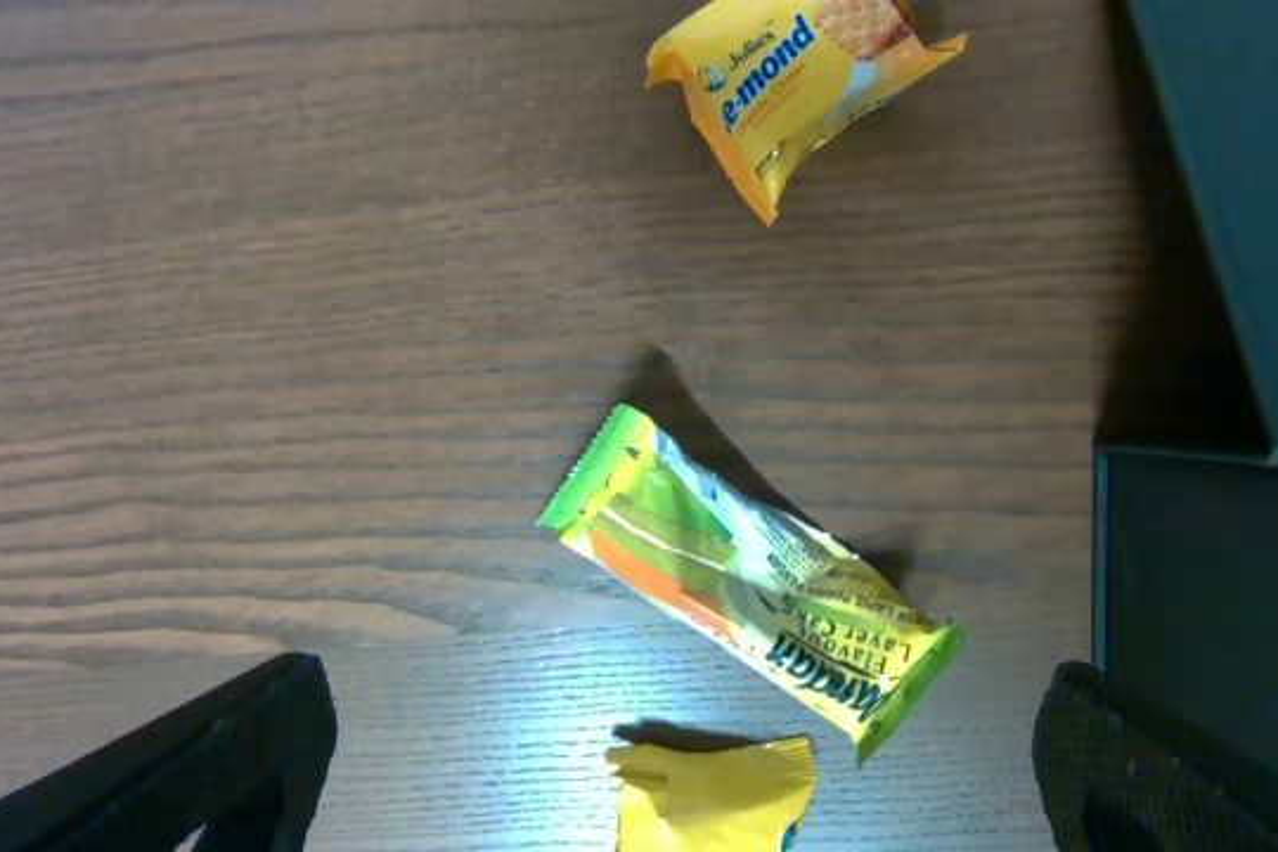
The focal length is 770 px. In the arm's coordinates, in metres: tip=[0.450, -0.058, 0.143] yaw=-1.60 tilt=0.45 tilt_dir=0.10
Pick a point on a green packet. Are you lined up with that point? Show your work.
Green packet: pixel (744, 571)
Spot straight below the gripper: (701, 542)
Gap right in the image ≈ 0.011 m
Gap up in the image ≈ -0.009 m
Image right, in the arm's axes = (cos(yaw), sin(yaw)) = (cos(-1.60), sin(-1.60)) = (-0.029, -1.000)
Image up, in the arm's axes = (-sin(yaw), cos(yaw)) = (1.000, -0.029)
Move = gap right × image right + gap up × image up = 0.011 × (-0.029, -1.000) + (-0.009) × (1.000, -0.029) = (-0.009, -0.011) m
Target = tip + move = (0.450, -0.058) + (-0.009, -0.011) = (0.441, -0.069) m
Distance to move = √((-0.009)² + (-0.011)²) = 0.014 m
Lined up (within 0.02 m)? 0.014 < 0.02, so yes
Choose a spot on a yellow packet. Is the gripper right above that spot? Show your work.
Yellow packet: pixel (706, 803)
Spot straight below the gripper: (701, 542)
Gap right in the image ≈ 0.001 m
Gap up in the image ≈ -0.078 m
Image right, in the arm's axes = (cos(yaw), sin(yaw)) = (cos(-1.60), sin(-1.60)) = (-0.029, -1.000)
Image up, in the arm's axes = (-sin(yaw), cos(yaw)) = (1.000, -0.029)
Move = gap right × image right + gap up × image up = 0.001 × (-0.029, -1.000) + (-0.078) × (1.000, -0.029) = (-0.078, 0.001) m
Target = tip + move = (0.450, -0.058) + (-0.078, 0.001) = (0.372, -0.057) m
Distance to move = √((-0.078)² + 0.001²) = 0.078 m
Lined up (within 0.02 m)? 0.078 ≥ 0.02, so no
